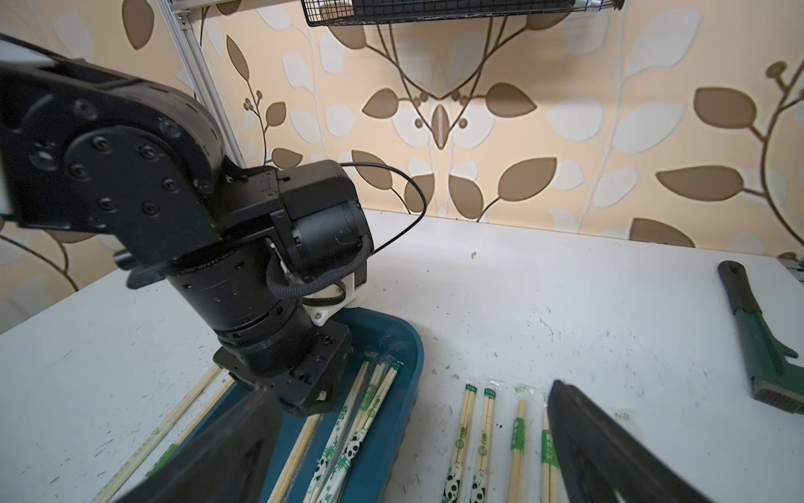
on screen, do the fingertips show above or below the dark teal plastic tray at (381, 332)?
below

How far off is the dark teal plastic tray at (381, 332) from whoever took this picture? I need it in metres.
0.323m

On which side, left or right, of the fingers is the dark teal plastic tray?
left

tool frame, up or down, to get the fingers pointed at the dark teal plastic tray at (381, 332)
down

